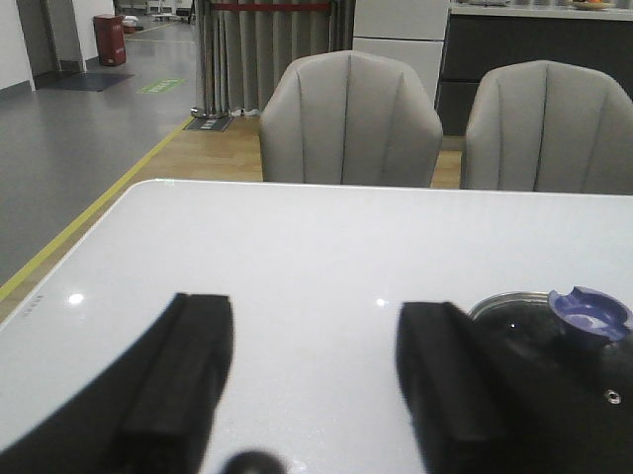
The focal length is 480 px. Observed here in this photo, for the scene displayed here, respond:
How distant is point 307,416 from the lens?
44.0 cm

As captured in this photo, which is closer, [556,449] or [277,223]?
[556,449]

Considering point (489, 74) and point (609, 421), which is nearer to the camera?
point (609, 421)

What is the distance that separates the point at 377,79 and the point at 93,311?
3.329ft

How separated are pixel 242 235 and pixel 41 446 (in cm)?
67.2

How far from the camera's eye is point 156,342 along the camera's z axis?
9.6 cm

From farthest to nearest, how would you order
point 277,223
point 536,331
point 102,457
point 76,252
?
point 277,223
point 76,252
point 536,331
point 102,457

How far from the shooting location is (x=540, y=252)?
2.369 ft

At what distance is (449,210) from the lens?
0.837 m

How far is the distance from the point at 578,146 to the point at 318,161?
2.305 feet

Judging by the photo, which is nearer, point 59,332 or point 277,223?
point 59,332

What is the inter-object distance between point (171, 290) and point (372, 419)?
11.75 inches

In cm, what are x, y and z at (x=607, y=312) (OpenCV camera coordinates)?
(22.0, 7.4, 37.0)

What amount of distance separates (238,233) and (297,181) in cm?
65.5

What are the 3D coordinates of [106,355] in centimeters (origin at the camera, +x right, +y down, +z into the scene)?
(-21.6, 14.5, 50.1)

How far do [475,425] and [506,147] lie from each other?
135.9cm

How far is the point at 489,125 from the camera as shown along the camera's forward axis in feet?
4.158

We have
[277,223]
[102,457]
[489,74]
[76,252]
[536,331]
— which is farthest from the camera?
[489,74]

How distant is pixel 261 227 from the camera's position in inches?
29.95

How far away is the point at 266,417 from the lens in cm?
43.8

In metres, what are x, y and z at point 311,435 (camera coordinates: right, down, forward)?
(-0.005, 0.191, 0.422)

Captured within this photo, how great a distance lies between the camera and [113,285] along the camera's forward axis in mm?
611

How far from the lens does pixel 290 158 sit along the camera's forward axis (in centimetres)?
133.8
